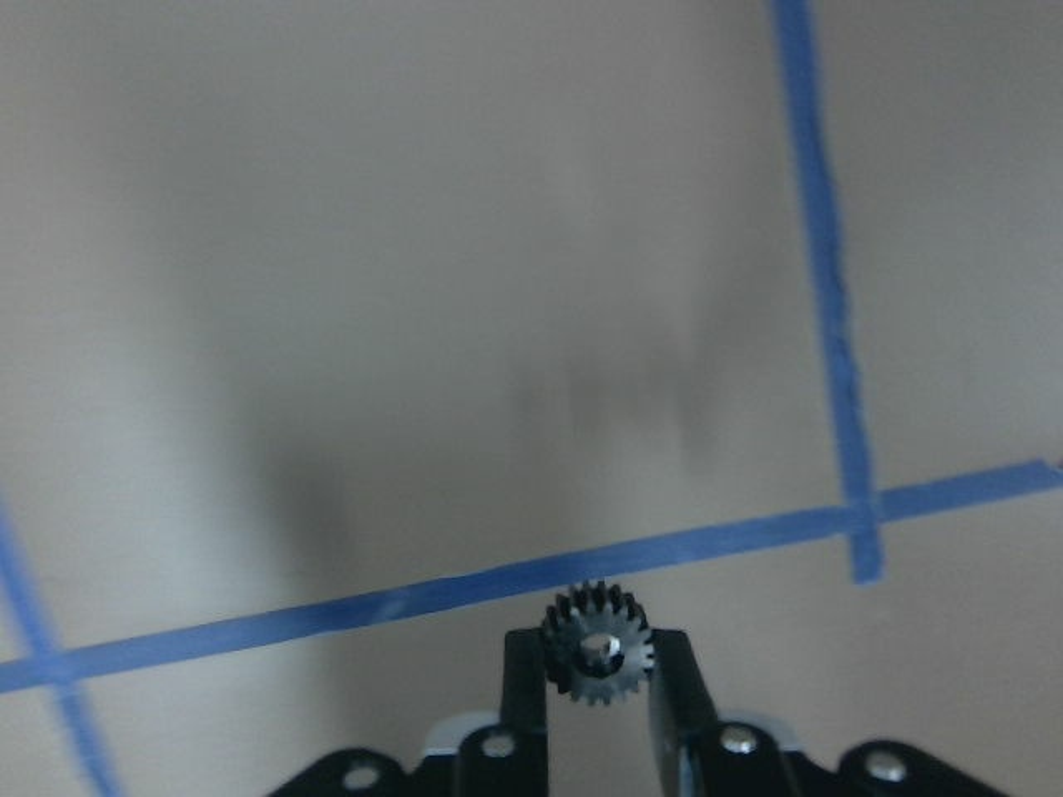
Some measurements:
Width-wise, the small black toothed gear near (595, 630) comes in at 2.1 cm.
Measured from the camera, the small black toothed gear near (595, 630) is 15.2 cm away.
